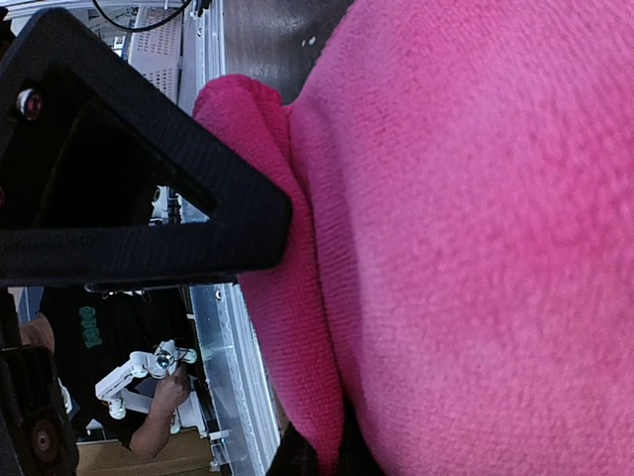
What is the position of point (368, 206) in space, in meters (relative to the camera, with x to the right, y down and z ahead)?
(0.008, -0.005, 0.061)

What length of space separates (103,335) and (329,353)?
0.989 m

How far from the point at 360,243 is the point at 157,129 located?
0.047 m

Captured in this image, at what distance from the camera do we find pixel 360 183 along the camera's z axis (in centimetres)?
6.3

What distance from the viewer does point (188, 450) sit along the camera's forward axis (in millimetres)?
1988

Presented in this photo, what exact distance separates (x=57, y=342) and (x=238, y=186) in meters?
1.086

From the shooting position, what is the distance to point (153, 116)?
2.37 inches

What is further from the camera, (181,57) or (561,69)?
(181,57)

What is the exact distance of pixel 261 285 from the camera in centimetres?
7.4

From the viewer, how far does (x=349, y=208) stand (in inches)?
2.61

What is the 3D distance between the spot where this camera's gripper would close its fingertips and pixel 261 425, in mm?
172

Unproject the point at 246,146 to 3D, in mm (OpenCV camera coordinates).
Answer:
(-17, -21, 74)

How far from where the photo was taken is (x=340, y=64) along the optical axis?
65 mm

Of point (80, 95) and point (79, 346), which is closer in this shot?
point (80, 95)

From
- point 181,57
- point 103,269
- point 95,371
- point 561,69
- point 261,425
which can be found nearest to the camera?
point 561,69

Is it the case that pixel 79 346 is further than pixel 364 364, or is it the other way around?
pixel 79 346

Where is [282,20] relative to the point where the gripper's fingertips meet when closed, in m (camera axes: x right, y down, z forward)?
(-0.018, -0.143, 0.026)

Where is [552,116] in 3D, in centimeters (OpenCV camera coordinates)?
(3.0, -1.6, 3.5)

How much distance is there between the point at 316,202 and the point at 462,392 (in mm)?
49

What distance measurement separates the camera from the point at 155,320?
82.7 cm

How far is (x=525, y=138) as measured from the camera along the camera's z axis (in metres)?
0.038

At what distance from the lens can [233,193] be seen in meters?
0.065

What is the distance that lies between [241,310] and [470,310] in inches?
8.05

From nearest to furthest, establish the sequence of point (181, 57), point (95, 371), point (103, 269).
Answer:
point (103, 269) → point (181, 57) → point (95, 371)

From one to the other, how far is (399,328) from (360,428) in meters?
0.034

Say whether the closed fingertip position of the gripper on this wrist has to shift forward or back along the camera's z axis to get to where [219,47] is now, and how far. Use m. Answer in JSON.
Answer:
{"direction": "forward", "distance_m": 0.148}

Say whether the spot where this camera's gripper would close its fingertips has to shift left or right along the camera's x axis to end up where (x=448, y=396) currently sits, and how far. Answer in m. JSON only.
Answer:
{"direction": "right", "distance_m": 0.020}
